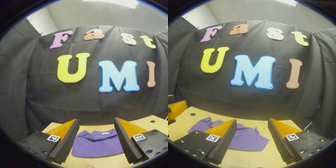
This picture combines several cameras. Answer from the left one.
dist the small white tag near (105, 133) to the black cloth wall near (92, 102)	32.6 cm
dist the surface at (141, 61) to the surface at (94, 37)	63.1 cm
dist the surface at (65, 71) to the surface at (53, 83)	18.5 cm
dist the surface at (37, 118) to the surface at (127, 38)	162.8 cm
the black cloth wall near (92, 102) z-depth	64.4 cm
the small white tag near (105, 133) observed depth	43.9 cm
